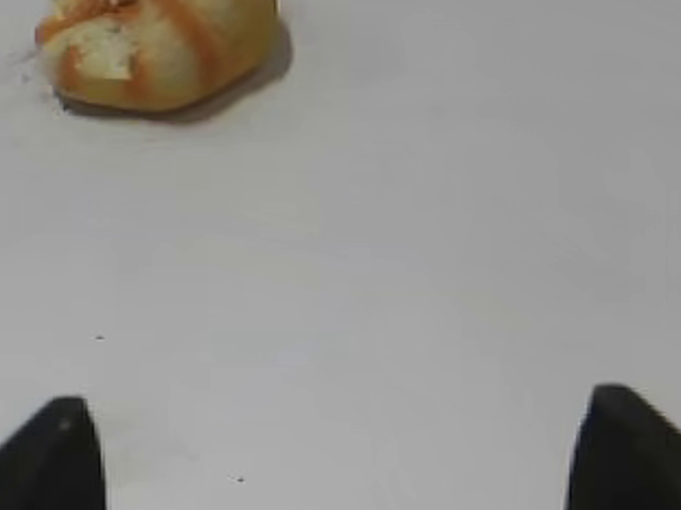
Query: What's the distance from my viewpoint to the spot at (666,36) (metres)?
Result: around 0.422 metres
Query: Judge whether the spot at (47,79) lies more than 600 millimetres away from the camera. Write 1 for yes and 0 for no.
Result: 0
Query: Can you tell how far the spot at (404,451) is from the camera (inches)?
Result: around 12.5 inches
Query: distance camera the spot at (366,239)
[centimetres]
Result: around 36.8 centimetres
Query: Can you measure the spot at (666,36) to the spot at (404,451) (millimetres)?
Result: around 209 millimetres
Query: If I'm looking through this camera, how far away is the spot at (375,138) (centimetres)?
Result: around 39.7 centimetres
